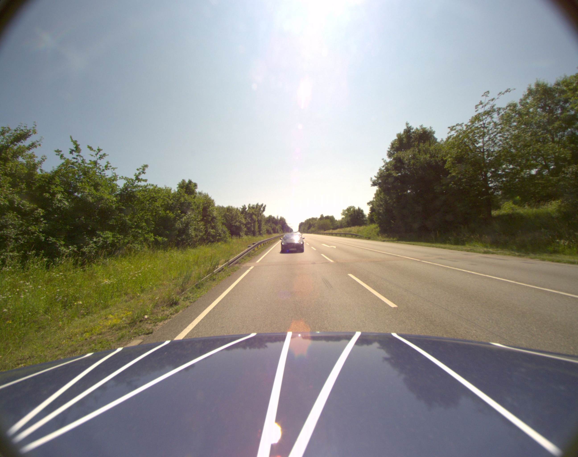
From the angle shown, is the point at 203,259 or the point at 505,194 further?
the point at 505,194

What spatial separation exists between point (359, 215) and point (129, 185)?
258 ft

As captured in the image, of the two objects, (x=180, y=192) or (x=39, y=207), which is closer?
(x=39, y=207)

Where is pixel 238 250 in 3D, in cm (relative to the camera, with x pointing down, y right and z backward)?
(185, -493, -1949)

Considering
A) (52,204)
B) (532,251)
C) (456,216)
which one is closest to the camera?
(52,204)

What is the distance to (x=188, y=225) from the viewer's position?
44.3ft

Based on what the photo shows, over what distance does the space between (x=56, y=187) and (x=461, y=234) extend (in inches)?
919

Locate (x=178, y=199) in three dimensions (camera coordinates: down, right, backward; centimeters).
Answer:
(-197, -716, -1297)

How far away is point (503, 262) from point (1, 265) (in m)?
16.2

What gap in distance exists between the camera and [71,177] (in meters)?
7.14

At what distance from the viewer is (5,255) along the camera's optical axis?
518 centimetres

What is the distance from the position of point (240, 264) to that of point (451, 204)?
1881 centimetres

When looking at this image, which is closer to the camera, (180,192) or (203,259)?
(203,259)

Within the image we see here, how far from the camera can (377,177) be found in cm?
2606

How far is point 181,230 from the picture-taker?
12.4 meters

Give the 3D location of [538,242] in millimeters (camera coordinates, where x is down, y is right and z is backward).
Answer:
(561, 12216, -9970)

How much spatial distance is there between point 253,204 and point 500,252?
39374 mm

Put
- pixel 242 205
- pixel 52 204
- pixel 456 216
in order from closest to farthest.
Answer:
pixel 52 204
pixel 456 216
pixel 242 205

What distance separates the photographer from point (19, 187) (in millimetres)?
6224

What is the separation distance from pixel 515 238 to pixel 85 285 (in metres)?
20.2

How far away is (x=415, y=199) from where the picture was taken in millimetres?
21129

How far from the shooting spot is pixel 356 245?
19024mm

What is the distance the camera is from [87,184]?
28.5 feet
